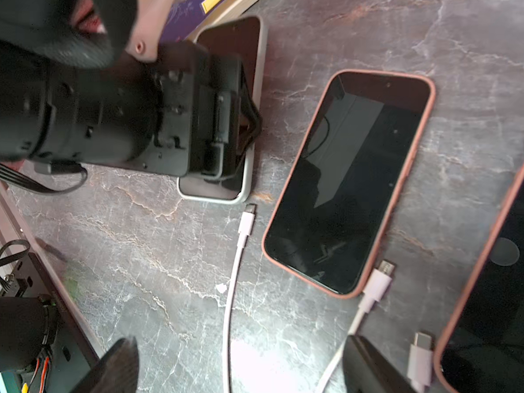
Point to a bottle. There isn't a bottle in this view.
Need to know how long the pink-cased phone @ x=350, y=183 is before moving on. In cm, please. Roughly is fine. roughly 15 centimeters
